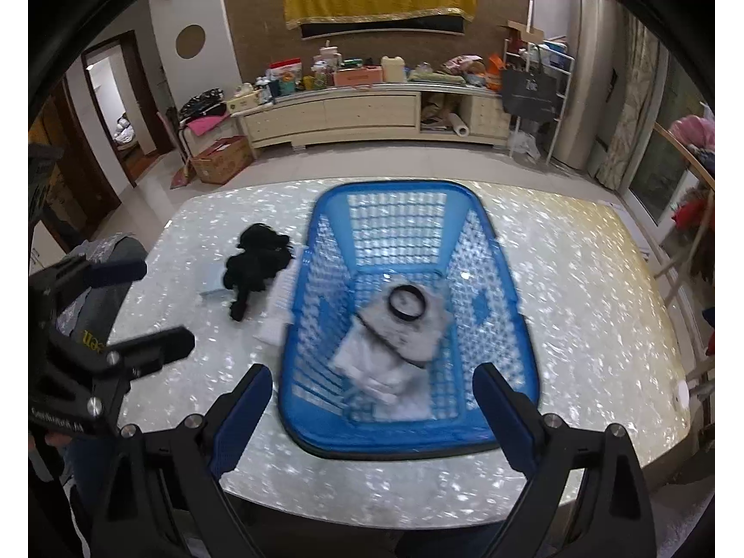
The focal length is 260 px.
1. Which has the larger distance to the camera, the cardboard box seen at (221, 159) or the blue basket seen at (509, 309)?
The cardboard box
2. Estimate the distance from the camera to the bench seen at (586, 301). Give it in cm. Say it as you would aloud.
Thirty-three centimetres
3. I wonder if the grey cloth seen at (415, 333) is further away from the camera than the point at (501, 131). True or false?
False
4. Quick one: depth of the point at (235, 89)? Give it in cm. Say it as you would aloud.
One hundred twenty-eight centimetres
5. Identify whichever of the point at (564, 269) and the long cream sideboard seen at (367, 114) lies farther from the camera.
The long cream sideboard seen at (367, 114)
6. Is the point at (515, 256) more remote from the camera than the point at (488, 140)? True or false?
False
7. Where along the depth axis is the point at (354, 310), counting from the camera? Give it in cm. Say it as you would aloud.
Thirty-five centimetres
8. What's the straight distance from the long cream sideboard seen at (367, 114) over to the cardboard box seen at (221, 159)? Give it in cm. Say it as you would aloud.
Ninety-four centimetres
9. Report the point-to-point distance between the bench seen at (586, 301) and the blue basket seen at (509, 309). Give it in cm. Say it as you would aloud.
Twenty-eight centimetres
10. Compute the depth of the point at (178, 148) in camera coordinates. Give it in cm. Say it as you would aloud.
One hundred forty centimetres
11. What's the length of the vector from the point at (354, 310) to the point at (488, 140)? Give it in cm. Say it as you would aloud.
One hundred sixty-three centimetres
